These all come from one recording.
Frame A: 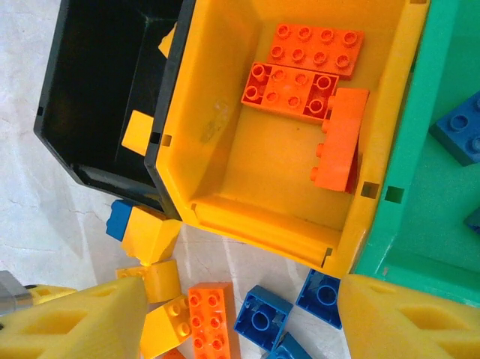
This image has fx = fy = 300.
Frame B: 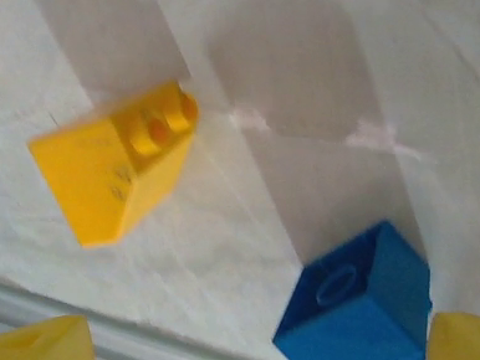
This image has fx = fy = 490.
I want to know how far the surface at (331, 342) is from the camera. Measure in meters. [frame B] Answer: 0.116 m
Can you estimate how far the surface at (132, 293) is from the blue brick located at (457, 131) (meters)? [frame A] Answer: 0.186 m
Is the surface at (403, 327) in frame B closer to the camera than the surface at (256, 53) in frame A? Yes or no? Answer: yes
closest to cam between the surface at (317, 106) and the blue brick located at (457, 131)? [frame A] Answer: the blue brick located at (457, 131)
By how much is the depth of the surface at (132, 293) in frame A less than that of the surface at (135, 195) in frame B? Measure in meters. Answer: 0.037 m
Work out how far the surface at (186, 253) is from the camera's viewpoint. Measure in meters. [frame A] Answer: 0.258 m
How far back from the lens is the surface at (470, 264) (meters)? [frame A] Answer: 0.177 m
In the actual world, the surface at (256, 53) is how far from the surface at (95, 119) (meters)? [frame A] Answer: 0.152 m
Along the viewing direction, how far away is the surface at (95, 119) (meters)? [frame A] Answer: 0.259 m
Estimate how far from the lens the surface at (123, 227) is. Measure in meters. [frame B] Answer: 0.125 m
